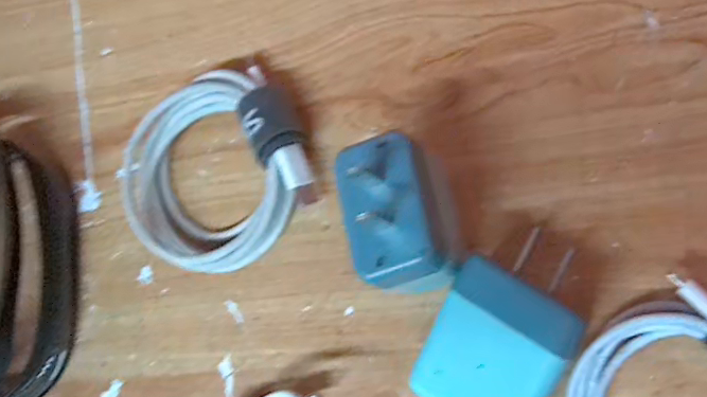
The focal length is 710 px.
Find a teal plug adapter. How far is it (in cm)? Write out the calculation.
Position in the image: (505, 336)
Endpoints: (447, 299), (567, 367)
Size in pixels = sqrt((567 - 447)^2 + (367 - 299)^2) = 138 px
Actual size ≈ 4.1 cm
Distance = focal length * actual size / size in pixels = 710 * 4.1 / 138 = 21.1 cm
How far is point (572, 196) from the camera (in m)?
0.244
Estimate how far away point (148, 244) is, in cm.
26.8
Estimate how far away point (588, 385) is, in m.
0.227
